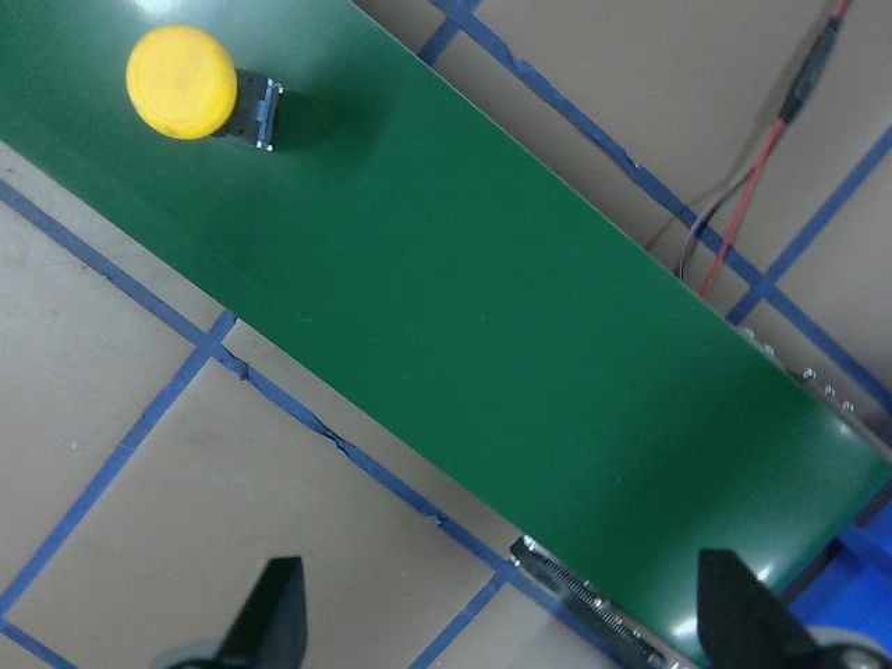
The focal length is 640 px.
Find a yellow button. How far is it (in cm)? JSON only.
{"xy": [181, 70], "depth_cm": 25.6}
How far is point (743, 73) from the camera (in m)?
0.360
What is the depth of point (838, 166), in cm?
37.1
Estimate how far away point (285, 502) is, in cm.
40.7
